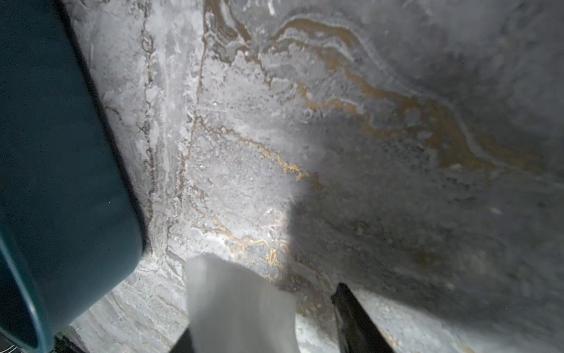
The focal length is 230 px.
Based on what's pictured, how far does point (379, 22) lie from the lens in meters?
0.073

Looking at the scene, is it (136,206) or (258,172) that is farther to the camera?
(136,206)

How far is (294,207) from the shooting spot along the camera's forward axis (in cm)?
10.7

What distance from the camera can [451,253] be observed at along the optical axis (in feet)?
0.271

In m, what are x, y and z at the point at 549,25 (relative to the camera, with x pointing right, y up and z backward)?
(0.068, 0.036, -0.057)

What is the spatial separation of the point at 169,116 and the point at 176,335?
0.559ft

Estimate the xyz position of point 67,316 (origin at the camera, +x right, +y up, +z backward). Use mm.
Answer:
(-121, -73, -133)

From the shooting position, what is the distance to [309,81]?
0.088m

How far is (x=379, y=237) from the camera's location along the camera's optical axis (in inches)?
3.65

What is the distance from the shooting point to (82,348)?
338mm

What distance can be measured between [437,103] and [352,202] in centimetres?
4.3

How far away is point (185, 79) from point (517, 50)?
0.126 m

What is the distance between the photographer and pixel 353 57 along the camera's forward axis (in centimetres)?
7.9

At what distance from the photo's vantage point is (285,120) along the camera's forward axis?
0.097 m

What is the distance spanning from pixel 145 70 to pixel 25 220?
0.294 ft

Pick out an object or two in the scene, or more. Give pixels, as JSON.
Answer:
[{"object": "white tissue", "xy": [238, 303]}]

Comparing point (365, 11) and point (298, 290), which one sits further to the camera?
point (298, 290)

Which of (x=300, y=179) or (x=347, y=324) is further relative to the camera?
(x=300, y=179)
